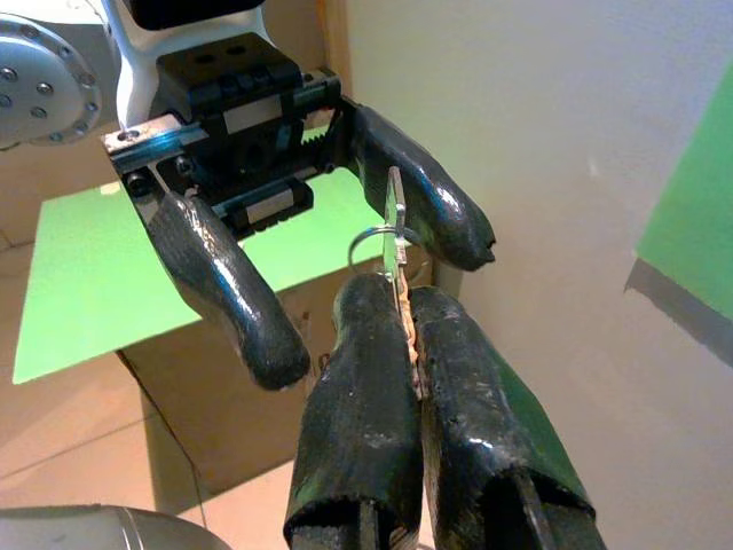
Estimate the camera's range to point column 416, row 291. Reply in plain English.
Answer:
From the lens, point column 416, row 291 is about 9.2 cm away.
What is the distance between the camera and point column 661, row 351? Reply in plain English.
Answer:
From the viewpoint of this photo, point column 661, row 351 is 44.3 cm away.
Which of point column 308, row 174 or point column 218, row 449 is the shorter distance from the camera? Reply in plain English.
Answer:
Comparing point column 308, row 174 with point column 218, row 449, the nearer to the camera is point column 308, row 174.
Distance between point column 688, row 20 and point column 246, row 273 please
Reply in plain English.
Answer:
From point column 688, row 20 to point column 246, row 273 it is 37.6 cm.
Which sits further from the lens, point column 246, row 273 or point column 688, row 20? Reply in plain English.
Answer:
Of point column 688, row 20 and point column 246, row 273, the one with the larger depth is point column 688, row 20.
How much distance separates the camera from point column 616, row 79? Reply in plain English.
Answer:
The depth at point column 616, row 79 is 39.3 cm.
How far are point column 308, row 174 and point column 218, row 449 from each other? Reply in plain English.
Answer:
The distance from point column 308, row 174 to point column 218, row 449 is 79.1 cm.
